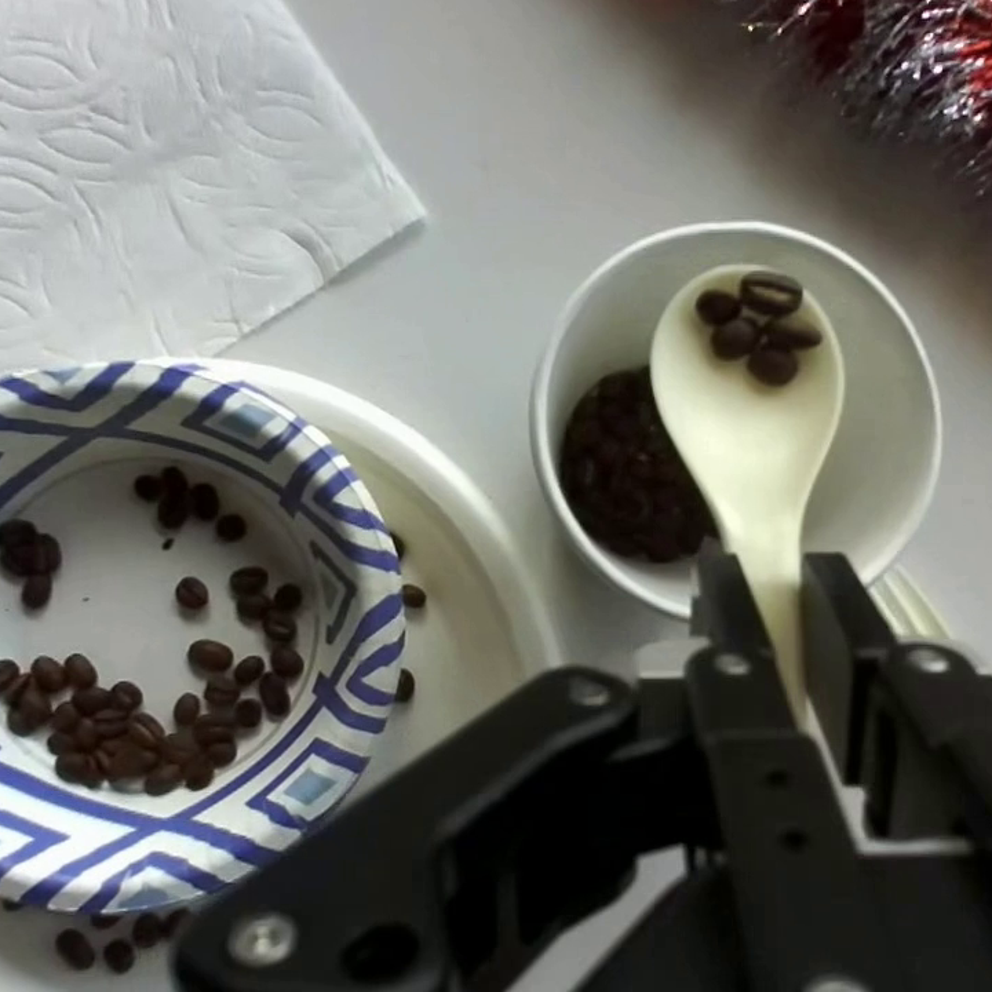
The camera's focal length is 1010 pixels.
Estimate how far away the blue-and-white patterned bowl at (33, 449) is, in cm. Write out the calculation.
True size ≈ 14.5 cm
Opposite edges: (78, 368), (141, 908)
Apparent size = √((141 − 78)² + (908 − 368)²) = 544 px
Depth = focal length × true size / apparent size = 1010 × 14.5 / 544 = 26.9 cm
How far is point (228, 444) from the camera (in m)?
0.289
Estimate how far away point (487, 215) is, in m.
0.328
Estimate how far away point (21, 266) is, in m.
0.307
